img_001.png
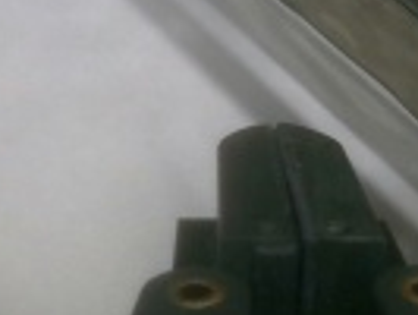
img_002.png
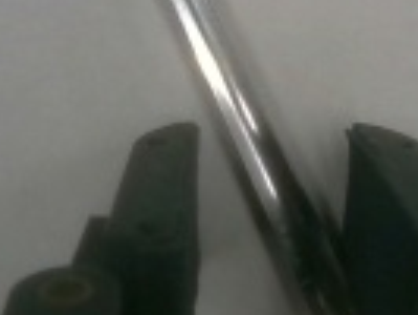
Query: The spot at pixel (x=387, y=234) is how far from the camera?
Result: 0.079 m
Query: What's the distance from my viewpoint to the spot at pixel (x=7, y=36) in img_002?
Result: 0.111 m
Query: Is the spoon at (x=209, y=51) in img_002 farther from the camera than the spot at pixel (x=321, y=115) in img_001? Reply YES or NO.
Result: NO
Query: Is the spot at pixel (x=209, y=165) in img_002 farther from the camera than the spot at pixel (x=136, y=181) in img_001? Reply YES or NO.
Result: NO
